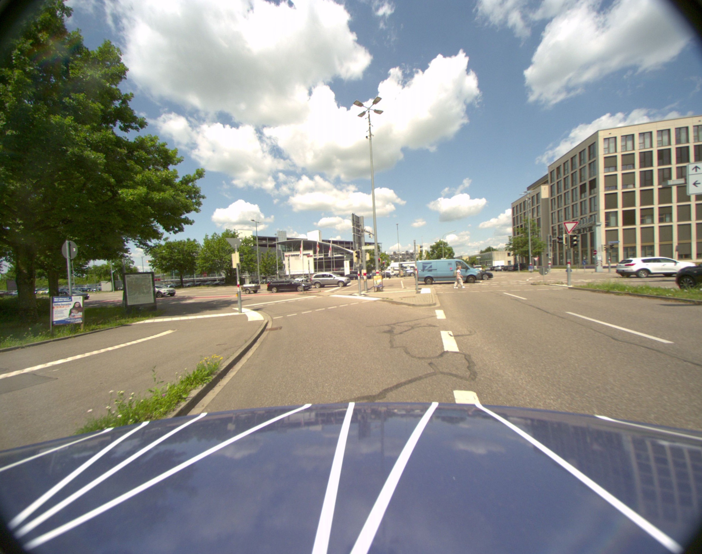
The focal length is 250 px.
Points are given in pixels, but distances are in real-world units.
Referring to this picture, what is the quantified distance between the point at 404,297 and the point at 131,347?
40.4ft

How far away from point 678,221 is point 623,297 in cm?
6196

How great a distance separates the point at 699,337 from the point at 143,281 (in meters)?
21.4

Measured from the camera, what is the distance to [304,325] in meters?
8.89

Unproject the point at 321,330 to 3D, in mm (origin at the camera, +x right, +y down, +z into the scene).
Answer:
(-937, 1568, 7587)

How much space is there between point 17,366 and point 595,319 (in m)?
13.9

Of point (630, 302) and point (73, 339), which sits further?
point (630, 302)

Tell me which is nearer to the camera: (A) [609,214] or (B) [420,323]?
(B) [420,323]

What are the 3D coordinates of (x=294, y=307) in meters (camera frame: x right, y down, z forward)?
(-3.34, 1.63, 14.27)

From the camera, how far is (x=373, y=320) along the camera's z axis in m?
8.51

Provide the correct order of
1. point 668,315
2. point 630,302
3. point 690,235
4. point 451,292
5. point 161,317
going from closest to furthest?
1. point 668,315
2. point 630,302
3. point 161,317
4. point 451,292
5. point 690,235

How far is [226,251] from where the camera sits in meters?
53.2

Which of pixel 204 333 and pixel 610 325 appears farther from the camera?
pixel 204 333

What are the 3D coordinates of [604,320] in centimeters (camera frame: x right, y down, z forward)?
(681, 110, 665)

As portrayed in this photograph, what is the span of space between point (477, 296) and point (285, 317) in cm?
1026

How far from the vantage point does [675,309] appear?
24.7 feet

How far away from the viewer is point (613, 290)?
10.6 m

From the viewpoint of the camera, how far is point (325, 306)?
538 inches

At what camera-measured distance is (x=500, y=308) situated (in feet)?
30.7

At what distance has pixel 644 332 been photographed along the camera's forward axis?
5.37 meters

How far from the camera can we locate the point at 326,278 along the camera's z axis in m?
29.0

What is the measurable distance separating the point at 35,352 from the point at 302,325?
6895 mm

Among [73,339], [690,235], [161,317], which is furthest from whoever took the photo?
[690,235]
